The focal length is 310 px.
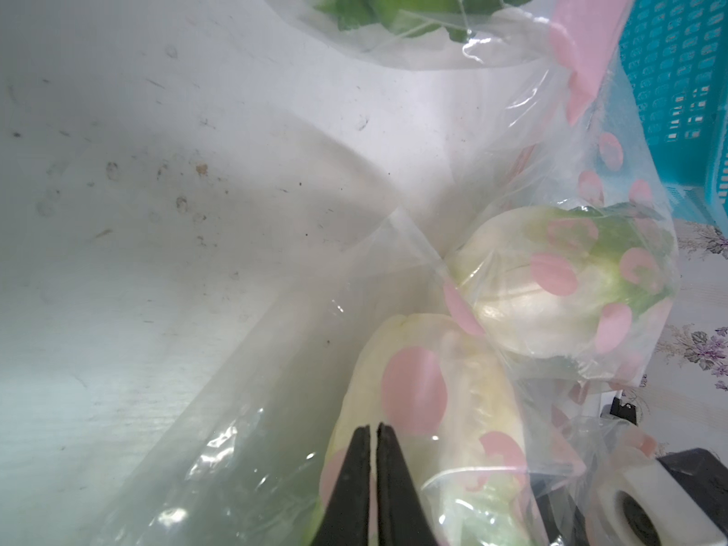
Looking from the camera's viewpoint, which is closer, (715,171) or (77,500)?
(77,500)

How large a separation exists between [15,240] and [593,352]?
0.752ft

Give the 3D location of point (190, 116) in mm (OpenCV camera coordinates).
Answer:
(-63, -54, 114)

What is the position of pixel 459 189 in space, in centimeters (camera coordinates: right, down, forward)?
(6.4, -5.2, 20.2)

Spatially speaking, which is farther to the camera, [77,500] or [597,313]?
[597,313]

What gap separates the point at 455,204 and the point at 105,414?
200 millimetres

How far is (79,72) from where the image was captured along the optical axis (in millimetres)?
97

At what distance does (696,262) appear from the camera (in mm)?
612

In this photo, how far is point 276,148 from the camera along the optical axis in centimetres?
13.3

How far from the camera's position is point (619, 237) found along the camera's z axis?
0.484 feet

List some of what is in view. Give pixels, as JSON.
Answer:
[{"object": "green-leafed chinese cabbage", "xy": [444, 427]}]

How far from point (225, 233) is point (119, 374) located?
0.201ft

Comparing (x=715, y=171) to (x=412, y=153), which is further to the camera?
(x=715, y=171)

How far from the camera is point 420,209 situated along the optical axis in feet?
0.606

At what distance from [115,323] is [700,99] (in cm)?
41.2

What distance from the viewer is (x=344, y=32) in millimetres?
137

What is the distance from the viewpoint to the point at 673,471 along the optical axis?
0.126 m

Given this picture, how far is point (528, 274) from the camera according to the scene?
138 millimetres
